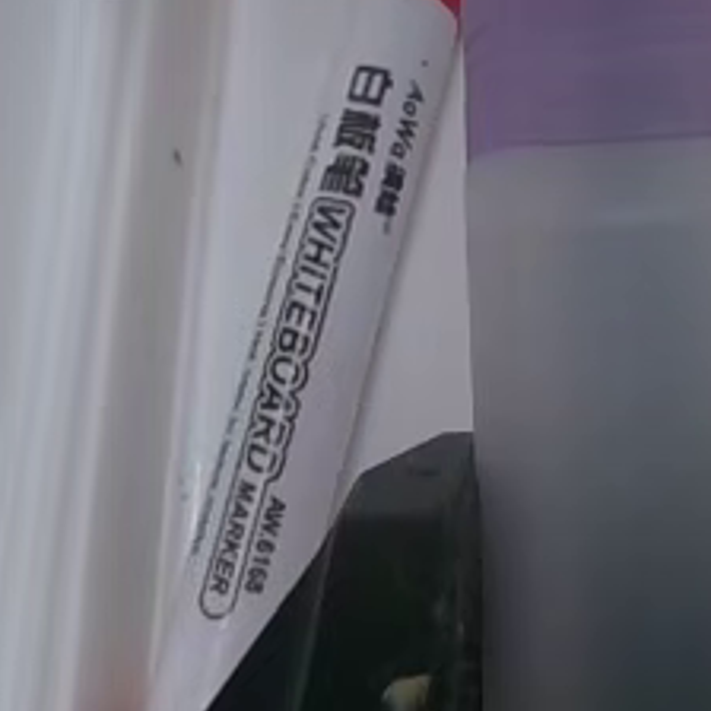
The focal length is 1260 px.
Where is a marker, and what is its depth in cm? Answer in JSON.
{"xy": [277, 474], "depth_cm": 13.6}
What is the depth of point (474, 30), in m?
0.10
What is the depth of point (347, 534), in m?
0.08
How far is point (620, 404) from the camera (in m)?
0.09
